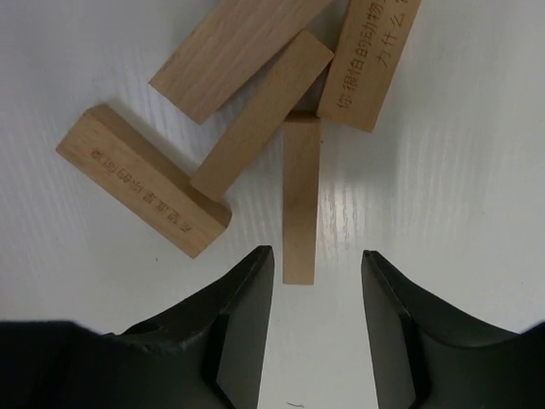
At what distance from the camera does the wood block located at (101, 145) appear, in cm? It's about 15.7 cm away.
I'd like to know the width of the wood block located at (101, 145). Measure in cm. It's about 2.7 cm across.
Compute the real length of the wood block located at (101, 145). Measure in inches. 2.9 in, roughly.
